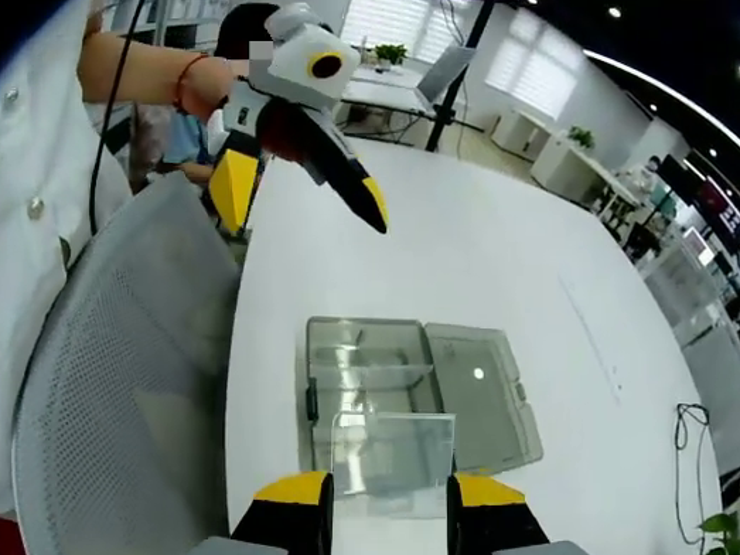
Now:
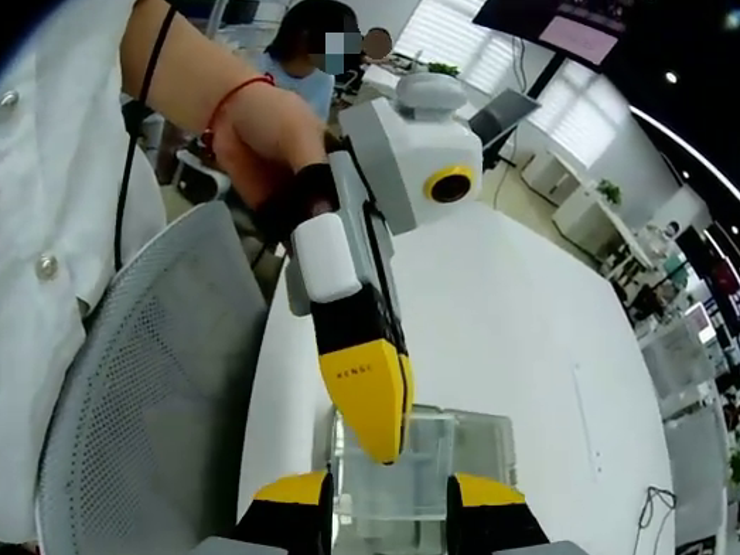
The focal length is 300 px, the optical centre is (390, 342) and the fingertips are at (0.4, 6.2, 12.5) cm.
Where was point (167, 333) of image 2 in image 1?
[141, 289]
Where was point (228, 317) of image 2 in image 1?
[201, 279]
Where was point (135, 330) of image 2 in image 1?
[110, 284]
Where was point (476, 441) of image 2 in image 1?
[470, 357]
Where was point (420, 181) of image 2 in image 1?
[303, 70]
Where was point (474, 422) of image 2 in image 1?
[464, 338]
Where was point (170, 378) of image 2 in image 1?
[147, 331]
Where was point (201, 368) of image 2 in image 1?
[178, 325]
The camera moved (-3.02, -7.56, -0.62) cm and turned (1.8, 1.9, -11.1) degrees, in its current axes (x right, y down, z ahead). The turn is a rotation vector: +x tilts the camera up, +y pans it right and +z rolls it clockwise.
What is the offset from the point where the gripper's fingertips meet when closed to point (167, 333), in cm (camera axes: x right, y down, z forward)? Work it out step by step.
In image 1: (141, 289)
Lens distortion: too large to triangulate
Depth by eye ≈ 19.5 cm
Right of the camera ≈ -18.1 cm
Down from the camera ≈ -0.7 cm
Offset = (right, down, depth) - fingertips = (-18.1, -0.7, 19.5) - (0.4, 6.2, 12.5) = (-18.5, -6.9, 7.0) cm
Would the fingertips close on that exact spot? no
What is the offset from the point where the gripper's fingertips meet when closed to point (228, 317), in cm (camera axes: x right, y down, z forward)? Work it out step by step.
In image 1: (201, 279)
Lens distortion: too large to triangulate
Depth by eye ≈ 27.4 cm
Right of the camera ≈ -16.5 cm
Down from the camera ≈ -2.5 cm
Offset = (right, down, depth) - fingertips = (-16.5, -2.5, 27.4) - (0.4, 6.2, 12.5) = (-16.9, -8.7, 14.9) cm
Would the fingertips close on that exact spot? no
